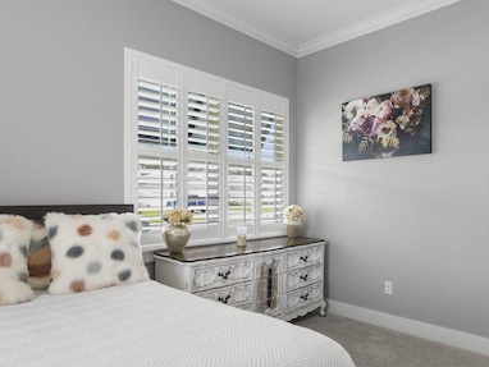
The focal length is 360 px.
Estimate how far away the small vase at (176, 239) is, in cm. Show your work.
Edges: (162, 234), (190, 234)
Real span ≈ 20.8 cm
Span in pixels = 190 - 162 = 28 px
Depth = focal length × real span / span in pixels = 360 × 20.8 / 28 = 267.4 cm
